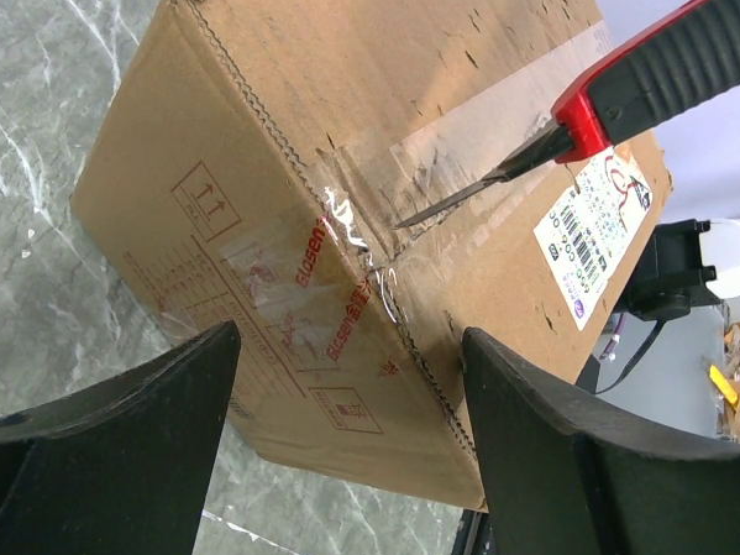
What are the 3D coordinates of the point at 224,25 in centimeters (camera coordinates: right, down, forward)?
(-3.6, -6.3, 11.9)

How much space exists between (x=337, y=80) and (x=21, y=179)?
0.20 metres

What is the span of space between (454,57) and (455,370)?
0.11 meters

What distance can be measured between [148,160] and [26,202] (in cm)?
13.2

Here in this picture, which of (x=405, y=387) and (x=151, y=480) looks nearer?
(x=151, y=480)

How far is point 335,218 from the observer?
13.0 centimetres

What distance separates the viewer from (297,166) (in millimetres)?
125

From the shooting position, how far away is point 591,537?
65 millimetres

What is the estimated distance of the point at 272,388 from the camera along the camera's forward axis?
0.21m

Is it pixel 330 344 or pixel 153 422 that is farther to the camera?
pixel 330 344

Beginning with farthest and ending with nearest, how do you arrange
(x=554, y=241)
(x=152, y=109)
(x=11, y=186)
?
(x=11, y=186)
(x=554, y=241)
(x=152, y=109)

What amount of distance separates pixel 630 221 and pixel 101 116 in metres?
0.30

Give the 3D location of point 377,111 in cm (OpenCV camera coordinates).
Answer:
(0.2, -5.0, 14.5)

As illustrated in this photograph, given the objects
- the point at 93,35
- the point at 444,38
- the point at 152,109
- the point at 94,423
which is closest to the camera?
the point at 94,423

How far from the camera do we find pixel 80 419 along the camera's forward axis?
7.6 cm

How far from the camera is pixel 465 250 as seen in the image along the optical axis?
161 mm

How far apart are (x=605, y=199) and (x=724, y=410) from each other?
2.661 ft

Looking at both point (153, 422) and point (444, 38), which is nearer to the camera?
point (153, 422)

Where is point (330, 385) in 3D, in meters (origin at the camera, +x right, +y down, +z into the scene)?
(-0.014, 0.039, 0.177)

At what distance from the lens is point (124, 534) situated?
0.269 ft

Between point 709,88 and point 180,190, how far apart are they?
0.14m

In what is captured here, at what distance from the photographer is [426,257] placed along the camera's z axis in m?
0.15

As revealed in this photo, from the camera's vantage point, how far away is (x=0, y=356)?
0.746 feet
